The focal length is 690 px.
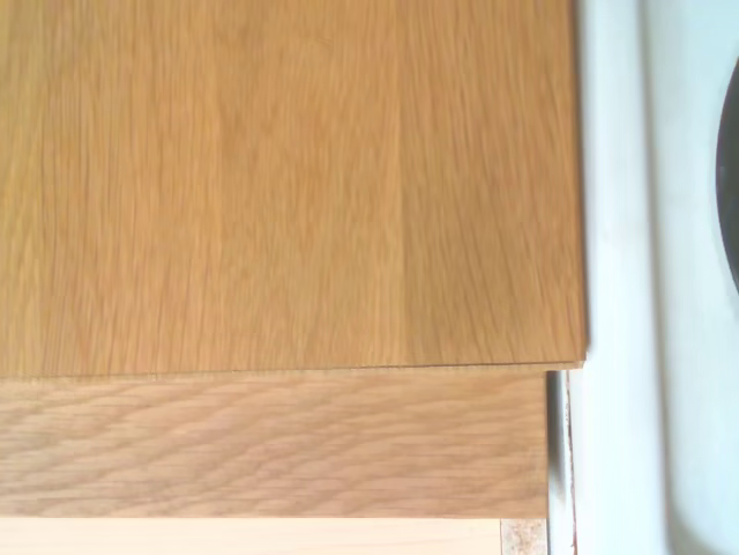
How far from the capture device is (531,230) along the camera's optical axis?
0.681ft

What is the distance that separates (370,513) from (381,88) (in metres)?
0.135

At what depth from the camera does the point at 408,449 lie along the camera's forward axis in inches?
8.93

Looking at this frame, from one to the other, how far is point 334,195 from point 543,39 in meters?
0.080

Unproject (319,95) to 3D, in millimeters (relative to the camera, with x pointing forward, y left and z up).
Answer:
(211, 18, 57)

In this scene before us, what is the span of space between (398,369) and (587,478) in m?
0.065

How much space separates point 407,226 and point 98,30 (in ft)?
0.366

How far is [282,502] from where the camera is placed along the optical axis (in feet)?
0.744

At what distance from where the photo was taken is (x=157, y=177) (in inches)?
8.28

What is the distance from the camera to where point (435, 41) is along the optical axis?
0.696 ft

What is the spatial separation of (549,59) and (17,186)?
0.165 m

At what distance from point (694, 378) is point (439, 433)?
3.17 inches

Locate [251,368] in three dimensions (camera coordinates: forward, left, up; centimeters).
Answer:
(20.6, 3.8, -2.6)

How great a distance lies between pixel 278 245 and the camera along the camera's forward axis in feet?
0.683

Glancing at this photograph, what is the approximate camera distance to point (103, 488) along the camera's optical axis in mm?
230

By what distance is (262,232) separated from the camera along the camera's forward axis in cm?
20.9

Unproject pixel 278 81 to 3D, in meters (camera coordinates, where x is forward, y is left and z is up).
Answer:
(0.212, 0.031, 0.061)

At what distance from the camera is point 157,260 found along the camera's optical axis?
0.685 ft
